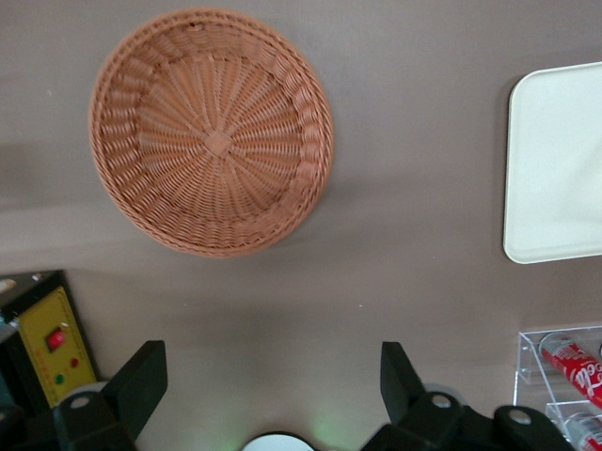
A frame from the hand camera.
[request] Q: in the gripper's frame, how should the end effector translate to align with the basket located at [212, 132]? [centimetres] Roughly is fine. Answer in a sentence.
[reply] Go 11cm to the left and 13cm up.
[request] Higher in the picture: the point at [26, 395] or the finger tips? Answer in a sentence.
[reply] The finger tips are higher in the picture.
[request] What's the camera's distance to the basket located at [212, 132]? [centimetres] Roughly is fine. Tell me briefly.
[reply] 48cm, roughly.
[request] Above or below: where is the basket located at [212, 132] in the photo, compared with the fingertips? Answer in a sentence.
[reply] In the photo, the basket located at [212, 132] is above the fingertips.
